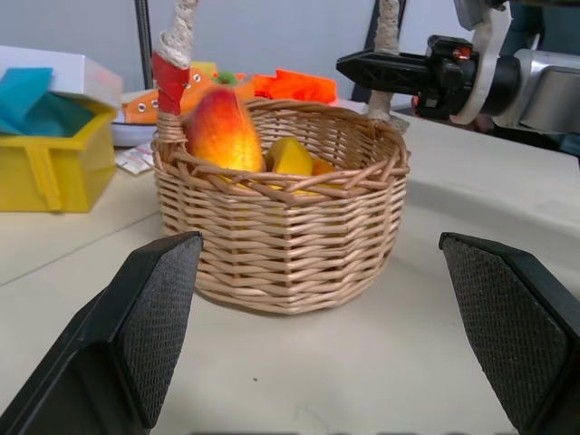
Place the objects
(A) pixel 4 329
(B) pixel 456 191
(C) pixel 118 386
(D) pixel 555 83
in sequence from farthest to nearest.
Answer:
(B) pixel 456 191
(D) pixel 555 83
(A) pixel 4 329
(C) pixel 118 386

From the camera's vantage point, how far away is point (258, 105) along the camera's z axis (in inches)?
14.22

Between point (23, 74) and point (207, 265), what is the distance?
0.23m

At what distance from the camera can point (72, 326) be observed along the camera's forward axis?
0.197 ft

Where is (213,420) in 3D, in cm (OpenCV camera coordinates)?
(-4.0, 10.3, 18.1)

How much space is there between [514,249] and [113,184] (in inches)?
15.93

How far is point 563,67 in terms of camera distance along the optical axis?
269 mm

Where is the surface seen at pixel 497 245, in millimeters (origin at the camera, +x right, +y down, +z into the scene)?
(48, 6, 83)

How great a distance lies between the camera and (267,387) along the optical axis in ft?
0.66

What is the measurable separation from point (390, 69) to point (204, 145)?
0.514 ft

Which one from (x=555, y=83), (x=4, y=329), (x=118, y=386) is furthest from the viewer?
(x=555, y=83)

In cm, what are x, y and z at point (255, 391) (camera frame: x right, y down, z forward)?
(-2.0, 9.5, 19.7)

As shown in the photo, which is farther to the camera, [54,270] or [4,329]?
[54,270]

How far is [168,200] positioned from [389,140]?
0.17m

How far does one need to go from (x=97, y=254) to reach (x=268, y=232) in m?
0.16

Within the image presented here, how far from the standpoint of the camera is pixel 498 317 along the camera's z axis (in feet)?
0.25

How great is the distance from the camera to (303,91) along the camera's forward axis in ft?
2.38

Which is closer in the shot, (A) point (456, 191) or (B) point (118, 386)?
(B) point (118, 386)

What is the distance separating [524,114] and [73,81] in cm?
38.4

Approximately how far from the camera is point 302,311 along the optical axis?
0.25 metres

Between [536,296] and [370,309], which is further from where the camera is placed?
[370,309]

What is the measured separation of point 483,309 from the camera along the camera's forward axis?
0.267 feet

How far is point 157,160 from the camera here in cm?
23.6
